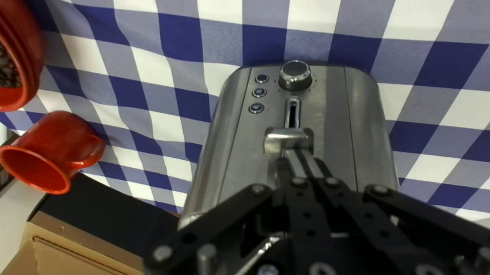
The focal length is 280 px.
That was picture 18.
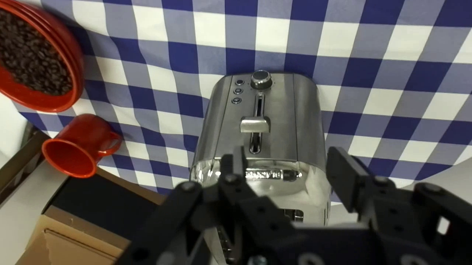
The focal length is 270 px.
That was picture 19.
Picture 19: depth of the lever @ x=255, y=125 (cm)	26
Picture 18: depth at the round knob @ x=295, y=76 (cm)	21
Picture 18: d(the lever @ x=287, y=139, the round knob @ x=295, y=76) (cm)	7
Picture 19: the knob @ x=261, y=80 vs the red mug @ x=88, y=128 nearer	knob
